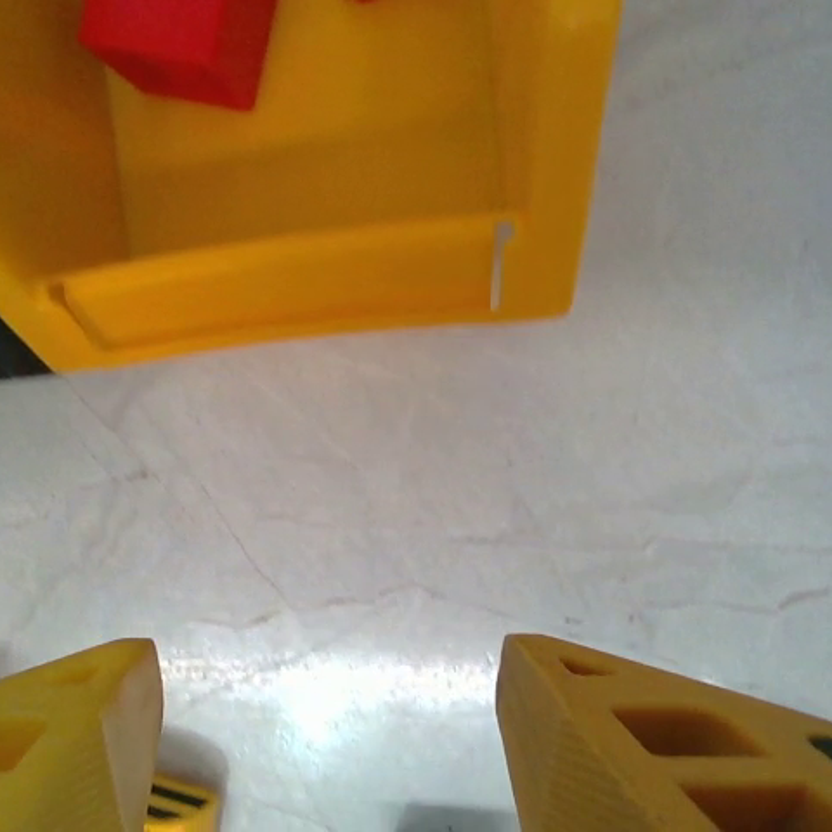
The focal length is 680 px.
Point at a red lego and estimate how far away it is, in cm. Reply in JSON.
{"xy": [198, 51], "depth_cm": 14.4}
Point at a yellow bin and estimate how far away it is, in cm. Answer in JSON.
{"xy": [403, 181], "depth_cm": 16.9}
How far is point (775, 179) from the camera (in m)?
0.155
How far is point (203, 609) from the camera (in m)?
0.201
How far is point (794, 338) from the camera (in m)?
0.158
